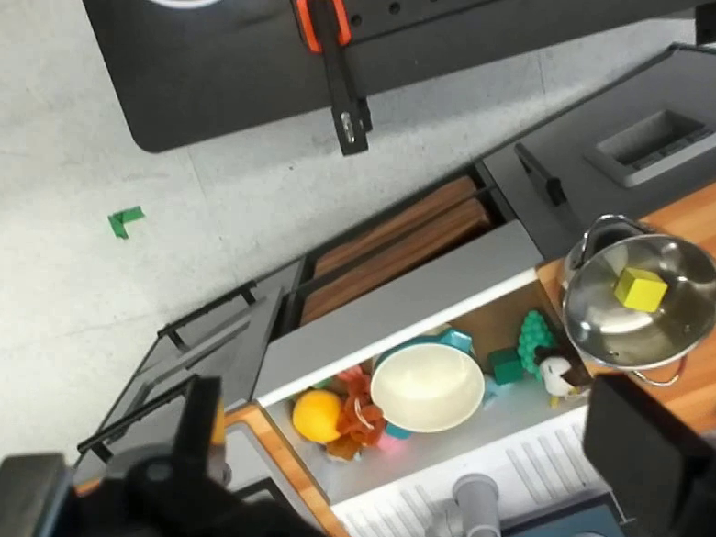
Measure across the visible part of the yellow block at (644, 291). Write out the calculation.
Real size ≈ 4.3 cm
Edges: (617, 282), (662, 297)
Size in the image = √((662 − 617)² + (297 − 282)²) = 47 px
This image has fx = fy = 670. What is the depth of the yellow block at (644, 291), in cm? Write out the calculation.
Depth = focal length × real size / size in the image = 670 × 4.3 / 47 = 61.3 cm
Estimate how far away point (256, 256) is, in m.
1.313
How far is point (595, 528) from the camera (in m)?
0.756
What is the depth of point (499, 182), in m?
0.988
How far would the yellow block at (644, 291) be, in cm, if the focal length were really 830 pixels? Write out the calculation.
Depth = focal length × real size / size in the image = 830 × 4.3 / 47 = 75.9 cm
